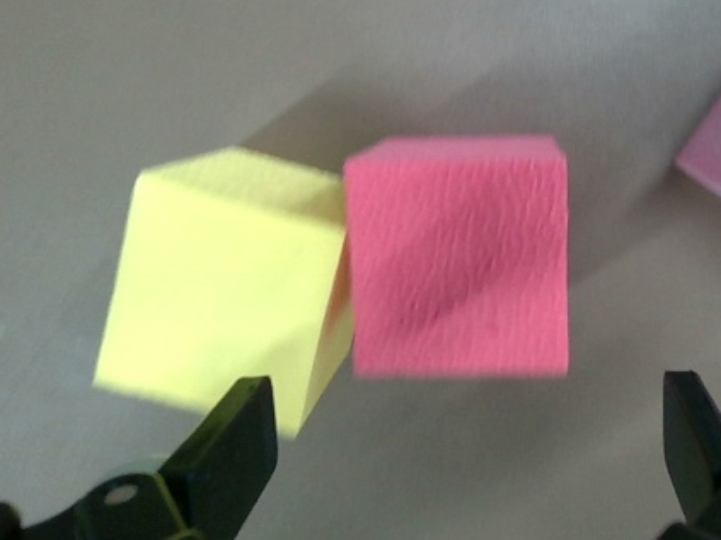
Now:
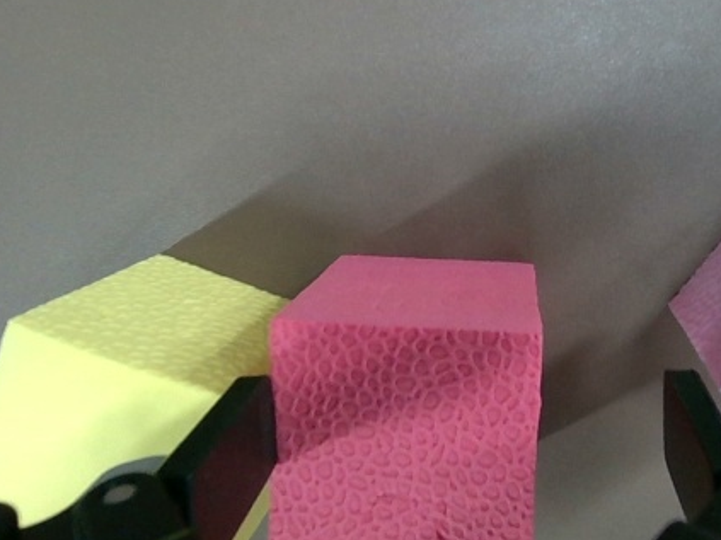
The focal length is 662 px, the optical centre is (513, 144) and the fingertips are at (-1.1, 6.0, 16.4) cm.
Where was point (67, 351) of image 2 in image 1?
[189, 193]
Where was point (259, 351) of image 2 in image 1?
[333, 204]
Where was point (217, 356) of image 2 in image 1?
[304, 205]
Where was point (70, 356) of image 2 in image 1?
[192, 197]
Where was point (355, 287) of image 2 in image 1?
[413, 142]
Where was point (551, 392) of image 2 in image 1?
[578, 245]
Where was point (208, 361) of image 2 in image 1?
[299, 206]
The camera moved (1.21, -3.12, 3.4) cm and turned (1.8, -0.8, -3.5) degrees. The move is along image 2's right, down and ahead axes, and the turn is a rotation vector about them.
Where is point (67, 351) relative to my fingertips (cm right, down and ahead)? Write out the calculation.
In image 1: (189, 193)
Lens distortion: small
With the camera's turn undone = (189, 193) rotated by (-1.8, 0.8, 3.5) degrees = (197, 194)
Disparity in y = 194 − 351 = -157 px
Pixels from centre = 194 − 144 = 50 px
Depth = (focal length × move down − pixels from centre × move ahead) ÷ disparity = (662 × (-3.12) − 50 × 3.4) ÷ (-157) = (-2065.44 − 170) ÷ (-157) = -2235.44 ÷ (-157) = 14.2 cm
Right of the camera ≈ -9.7 cm
Down from the camera ≈ 4.6 cm
From the fingertips = (right, down, depth) − fingertips = (-9.7, 4.6, 14.2) − (-1.1, 6.0, 16.4) = (-8.6, -1.4, -2.2) cm
Is that point where the fingertips would close? no
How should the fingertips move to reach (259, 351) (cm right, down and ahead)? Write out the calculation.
In image 1: (333, 204)
Lens distortion: small
With the camera's turn undone = (333, 204) rotated by (-1.8, 0.8, 3.5) degrees = (338, 214)
Disparity in y = 214 − 351 = -137 px
Pixels from centre = 214 − 144 = 70 px
Depth = (focal length × move down − pixels from centre × move ahead) ÷ disparity = (662 × (-3.12) − 70 × 3.4) ÷ (-137) = (-2065.44 − 238) ÷ (-137) = -2303.44 ÷ (-137) = 16.8 cm
Right of the camera = (x − centre x) × depth ÷ focal length = (259 − 513) × 16.8 ÷ 662 = -6.4 cm
Down from the camera = (y − centre y) × depth ÷ focal length = (351 − 144) × 16.8 ÷ 662 = 5.3 cm
From the fingertips = (right, down, depth) − fingertips = (-6.4, 5.3, 16.8) − (-1.1, 6.0, 16.4) = (-5.3, -0.7, 0.4) cm
Is that point where the fingertips would close? no
